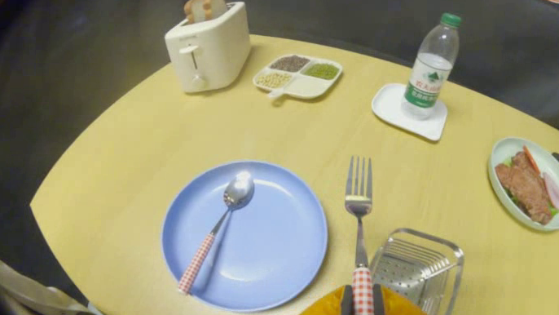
Tell me if the point at (222,263) is beyond 50 cm from the camera. Answer yes or no.

no

Could you work out the distance between the blue plate at pixel (272,247) and the point at (495,186), in cm?

34.5

Need depth of the point at (350,97) from the camera. [cm]

48.8

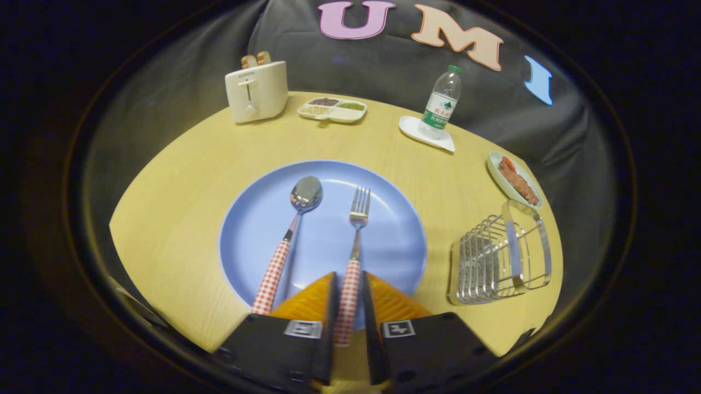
Tell me if the divided tray at pixel (332,109) is beyond 17 cm from the camera. Answer yes or no.

yes

Could you work out the distance between the white mat at pixel (424,134) and the divided tray at pixel (332,109), in cm?

23.0

Need depth of the fork at pixel (353,257) from the camera. [cm]

16.3

